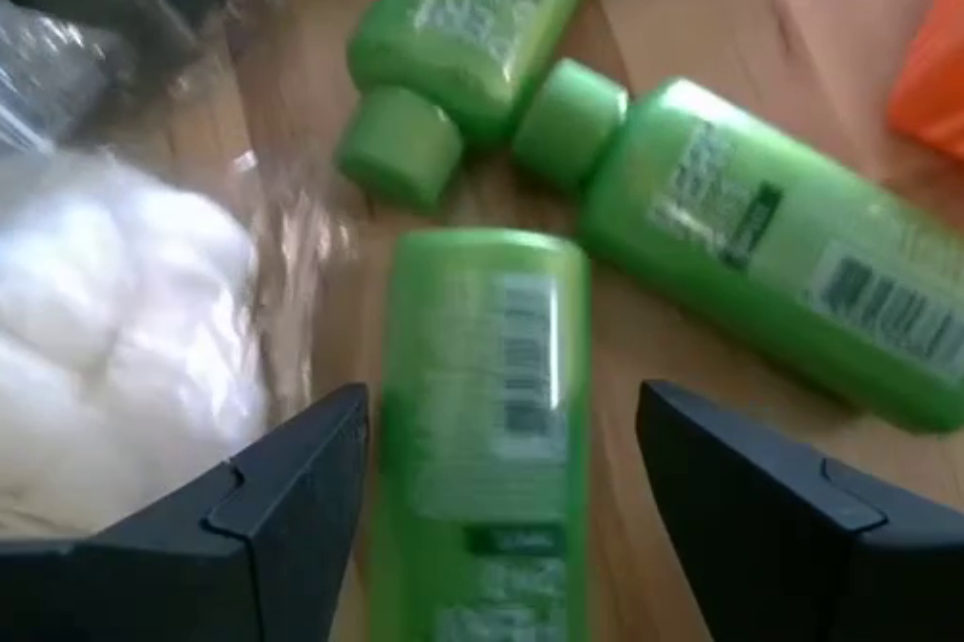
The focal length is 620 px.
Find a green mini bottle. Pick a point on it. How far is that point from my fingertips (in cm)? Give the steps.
Where the fingertips would meet: pixel (515, 400), depth ≈ 10.9 cm
Green mini bottle: pixel (462, 27), depth ≈ 11.5 cm
Forward = object depth - fingertip depth = 11.5 - 10.9 = 0.6 cm
Right of the fingertips ≈ -0.9 cm
Down from the fingertips ≈ -6.8 cm
Straight-line distance = √(forward² + right² + down²) = √(0.6² + (-0.9)² + (-6.8)²) = 6.9 cm
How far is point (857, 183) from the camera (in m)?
0.114
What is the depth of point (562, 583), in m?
0.101
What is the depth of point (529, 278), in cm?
10.6
